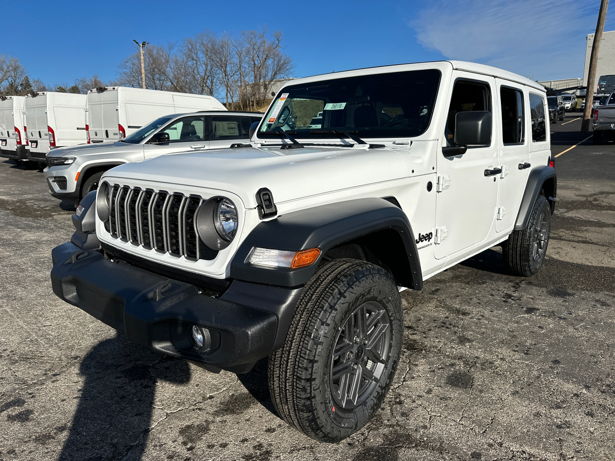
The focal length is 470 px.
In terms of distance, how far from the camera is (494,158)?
3.75 metres

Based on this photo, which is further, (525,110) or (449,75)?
(525,110)

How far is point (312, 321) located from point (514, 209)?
2.95 metres

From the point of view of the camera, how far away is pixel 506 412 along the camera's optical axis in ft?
8.46

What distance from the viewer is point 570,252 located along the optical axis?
5812 millimetres

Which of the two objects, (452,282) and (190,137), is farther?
(190,137)

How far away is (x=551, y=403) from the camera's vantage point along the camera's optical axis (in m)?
2.65

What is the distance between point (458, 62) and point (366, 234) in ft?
5.45

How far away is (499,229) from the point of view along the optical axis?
4.02m

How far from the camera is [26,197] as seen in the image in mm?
9992

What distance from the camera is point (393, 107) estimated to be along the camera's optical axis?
10.8 feet

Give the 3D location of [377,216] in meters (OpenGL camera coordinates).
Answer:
(0.35, 0.07, -2.38)

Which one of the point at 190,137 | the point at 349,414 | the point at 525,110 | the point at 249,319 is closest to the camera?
the point at 249,319

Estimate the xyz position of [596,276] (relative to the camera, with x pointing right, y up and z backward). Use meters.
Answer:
(3.00, -0.48, -4.89)

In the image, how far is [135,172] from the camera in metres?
2.64

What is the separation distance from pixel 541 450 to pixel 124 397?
7.32 ft

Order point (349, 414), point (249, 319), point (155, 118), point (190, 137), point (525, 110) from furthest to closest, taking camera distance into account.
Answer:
point (155, 118), point (190, 137), point (525, 110), point (349, 414), point (249, 319)

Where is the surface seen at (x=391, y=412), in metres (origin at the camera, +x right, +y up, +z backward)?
(0.46, -1.01, -2.60)

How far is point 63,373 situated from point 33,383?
0.17 m

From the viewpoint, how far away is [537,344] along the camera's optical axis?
336cm

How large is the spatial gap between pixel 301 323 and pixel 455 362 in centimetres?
155

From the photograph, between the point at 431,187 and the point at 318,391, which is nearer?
the point at 318,391

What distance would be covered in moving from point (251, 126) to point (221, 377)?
2.27 metres
